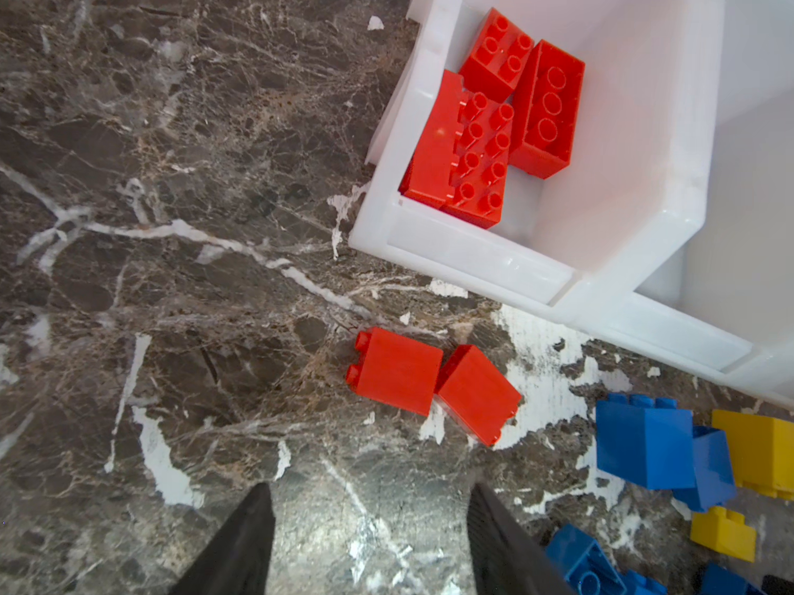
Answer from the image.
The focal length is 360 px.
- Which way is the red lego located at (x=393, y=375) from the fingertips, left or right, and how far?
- right 0.5 in
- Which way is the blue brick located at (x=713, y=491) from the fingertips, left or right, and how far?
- right 8.3 in
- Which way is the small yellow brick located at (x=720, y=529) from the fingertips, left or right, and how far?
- right 8.5 in
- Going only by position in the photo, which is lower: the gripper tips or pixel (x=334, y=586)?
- pixel (x=334, y=586)
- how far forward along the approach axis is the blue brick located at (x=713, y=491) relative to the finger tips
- 3.2 in
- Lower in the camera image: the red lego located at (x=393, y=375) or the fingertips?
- the fingertips
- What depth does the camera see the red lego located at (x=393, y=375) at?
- 6.8 in
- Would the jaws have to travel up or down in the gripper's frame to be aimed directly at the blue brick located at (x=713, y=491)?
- down
